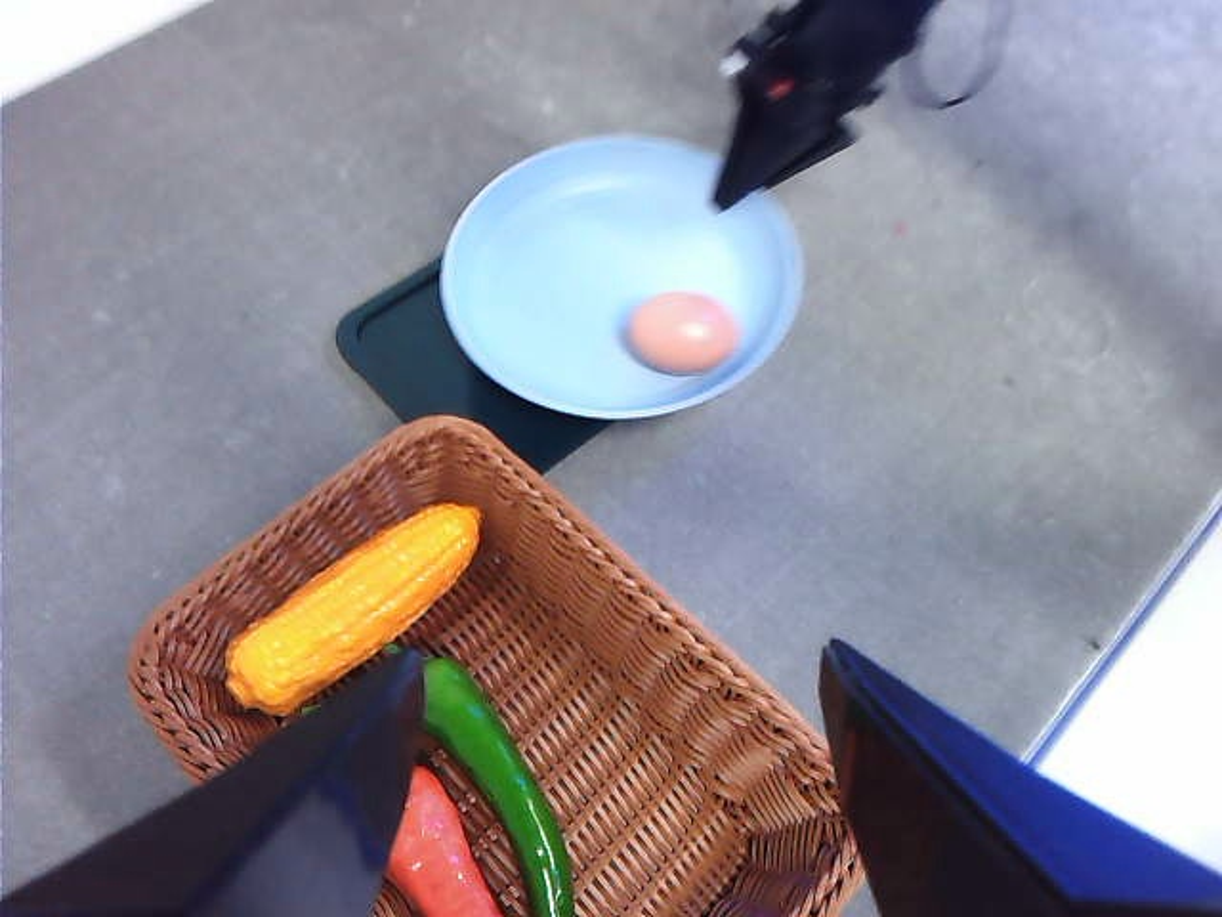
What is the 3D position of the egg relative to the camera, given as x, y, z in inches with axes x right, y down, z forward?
[1.1, -3.0, 20.8]
